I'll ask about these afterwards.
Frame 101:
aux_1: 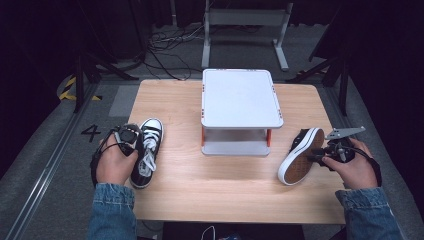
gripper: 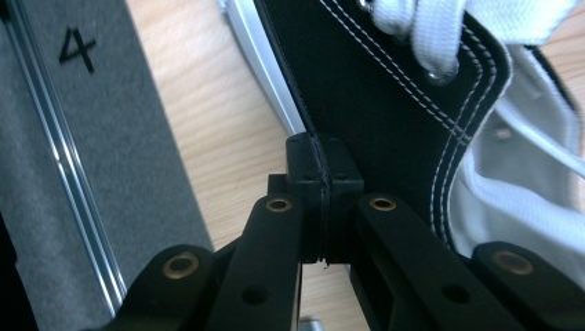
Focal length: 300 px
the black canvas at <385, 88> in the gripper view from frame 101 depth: 11 cm
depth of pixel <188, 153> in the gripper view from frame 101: 17 cm
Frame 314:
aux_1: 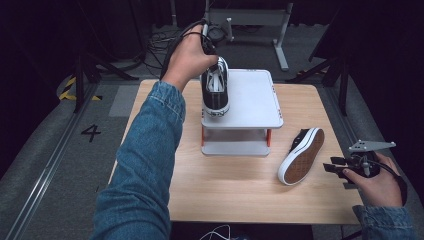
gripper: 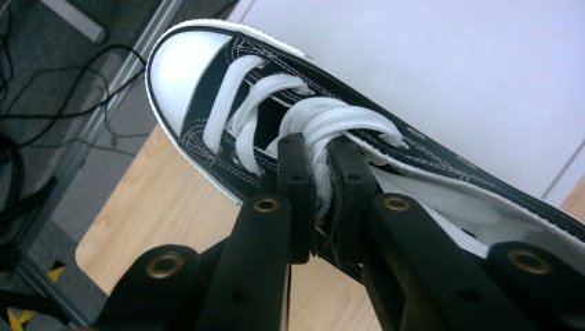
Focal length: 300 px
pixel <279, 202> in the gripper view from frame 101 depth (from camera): 8 cm
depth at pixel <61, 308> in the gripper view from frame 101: 107 cm
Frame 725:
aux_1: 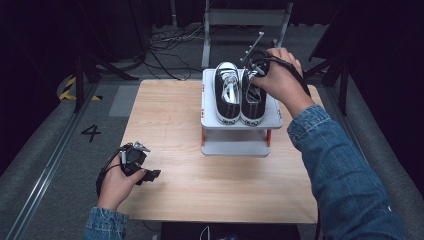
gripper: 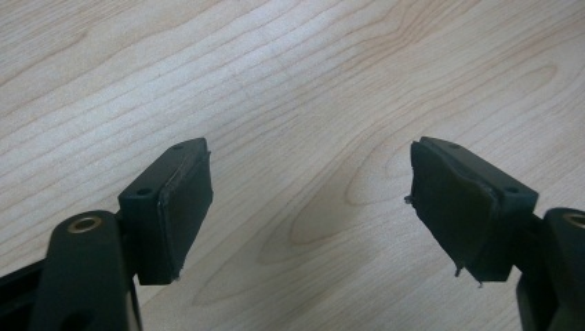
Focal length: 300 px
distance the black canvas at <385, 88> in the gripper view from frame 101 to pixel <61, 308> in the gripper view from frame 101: 141 cm
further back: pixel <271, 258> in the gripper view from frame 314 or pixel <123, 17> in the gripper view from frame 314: pixel <123, 17> in the gripper view from frame 314
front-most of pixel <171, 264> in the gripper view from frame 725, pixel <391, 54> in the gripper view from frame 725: pixel <171, 264> in the gripper view from frame 725
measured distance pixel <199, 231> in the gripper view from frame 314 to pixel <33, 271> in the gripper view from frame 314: 137 cm
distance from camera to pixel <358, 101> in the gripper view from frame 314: 14 cm
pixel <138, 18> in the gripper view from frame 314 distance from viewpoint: 128 cm
